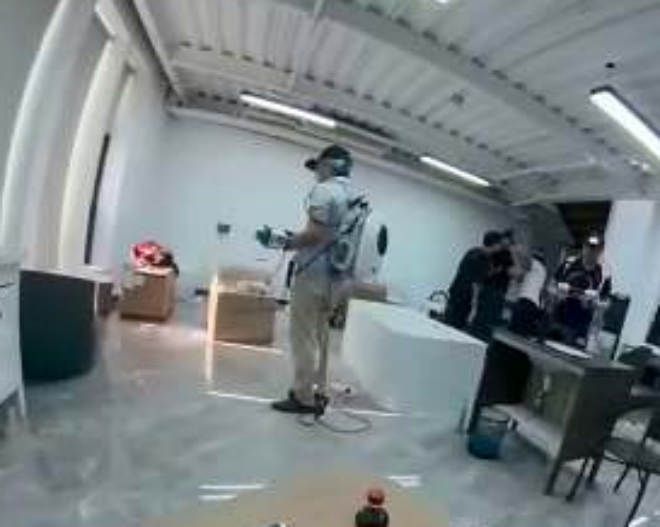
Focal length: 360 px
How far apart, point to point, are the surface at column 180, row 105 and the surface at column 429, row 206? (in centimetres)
387.2 centimetres
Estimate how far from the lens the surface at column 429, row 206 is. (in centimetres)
535.0 centimetres
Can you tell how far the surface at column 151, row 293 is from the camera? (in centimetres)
389.3 centimetres
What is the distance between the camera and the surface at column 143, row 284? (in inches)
152.1 inches
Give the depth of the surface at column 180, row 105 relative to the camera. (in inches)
217.1 inches
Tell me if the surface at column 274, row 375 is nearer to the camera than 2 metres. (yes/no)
No
